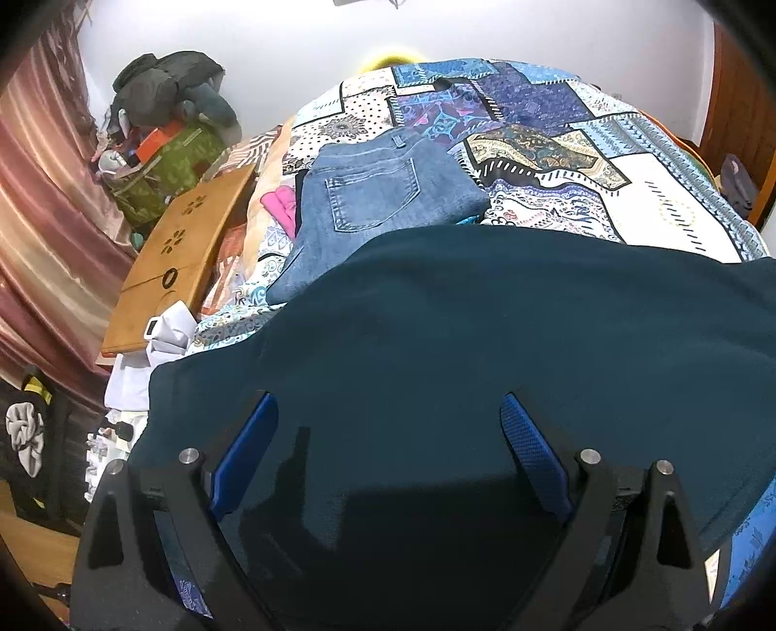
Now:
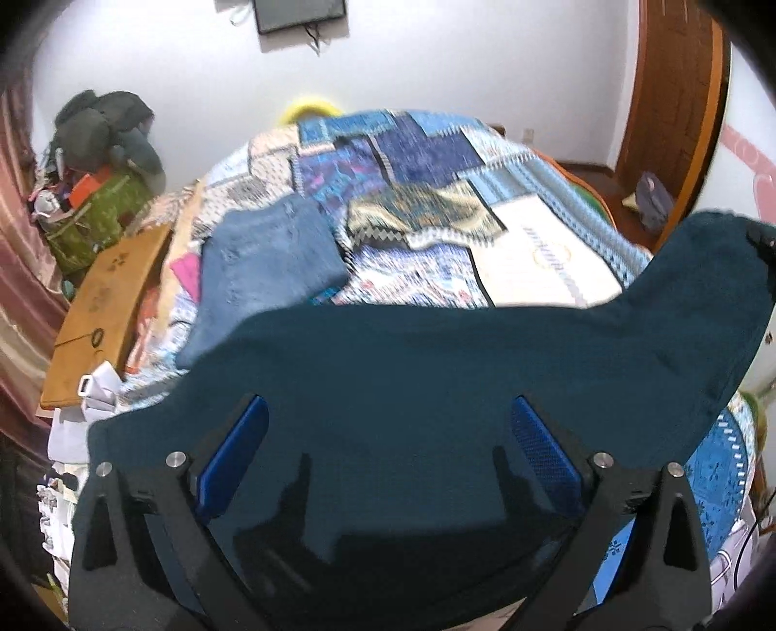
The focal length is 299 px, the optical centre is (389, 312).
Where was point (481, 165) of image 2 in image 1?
[592, 118]
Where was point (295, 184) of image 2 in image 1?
[396, 122]
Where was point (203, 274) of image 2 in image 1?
[302, 205]
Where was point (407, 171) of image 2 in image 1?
[517, 116]
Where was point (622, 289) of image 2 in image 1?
[740, 259]
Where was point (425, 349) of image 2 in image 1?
[603, 282]
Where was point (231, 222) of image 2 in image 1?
[331, 153]
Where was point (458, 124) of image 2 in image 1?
[561, 76]
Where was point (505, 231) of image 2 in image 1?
[628, 183]
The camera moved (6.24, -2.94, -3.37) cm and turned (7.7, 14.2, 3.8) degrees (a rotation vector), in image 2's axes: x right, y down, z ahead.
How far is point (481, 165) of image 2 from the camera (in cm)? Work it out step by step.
In image 1: (592, 118)
Lens distortion: too large to triangulate
Depth by eye ≈ 52.8 cm
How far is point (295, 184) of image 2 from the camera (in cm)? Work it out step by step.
In image 1: (396, 122)
Lens distortion: too large to triangulate
Depth by eye ≈ 58.7 cm
